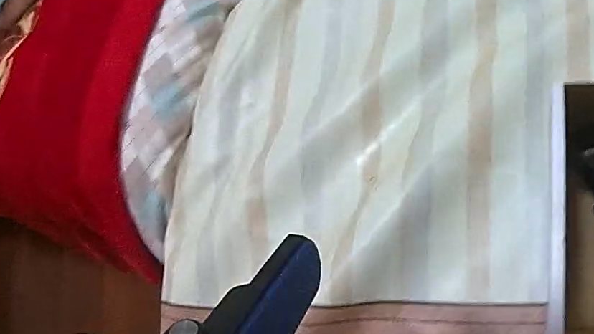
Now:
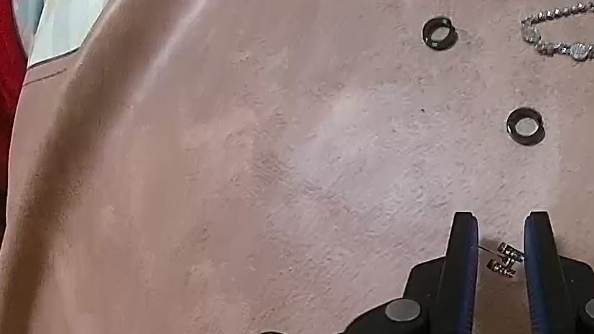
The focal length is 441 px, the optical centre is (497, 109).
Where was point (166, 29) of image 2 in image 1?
out of view
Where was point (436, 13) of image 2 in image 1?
out of view
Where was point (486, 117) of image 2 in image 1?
out of view
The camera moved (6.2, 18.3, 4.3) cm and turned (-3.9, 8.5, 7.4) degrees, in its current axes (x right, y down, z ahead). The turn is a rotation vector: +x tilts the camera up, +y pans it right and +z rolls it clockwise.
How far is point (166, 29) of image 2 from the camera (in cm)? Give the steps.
In image 1: out of view, so can't triangulate
Depth by eye ≈ 17.0 cm
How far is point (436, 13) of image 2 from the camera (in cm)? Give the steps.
In image 1: out of view, so can't triangulate
Depth by eye ≈ 17.9 cm
